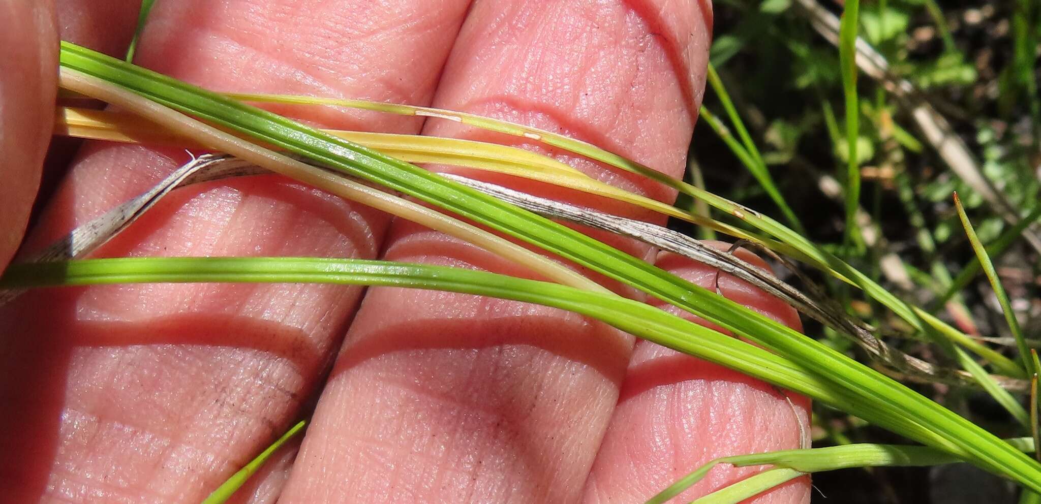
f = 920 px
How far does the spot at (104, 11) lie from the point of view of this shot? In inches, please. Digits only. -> 2.9
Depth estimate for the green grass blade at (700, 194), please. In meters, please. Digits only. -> 0.069
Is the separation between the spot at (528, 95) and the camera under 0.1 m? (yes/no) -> yes
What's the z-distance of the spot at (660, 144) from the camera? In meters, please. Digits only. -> 0.075
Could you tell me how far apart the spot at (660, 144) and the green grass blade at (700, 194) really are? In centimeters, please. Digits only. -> 0.8
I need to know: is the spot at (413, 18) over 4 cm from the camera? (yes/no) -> yes
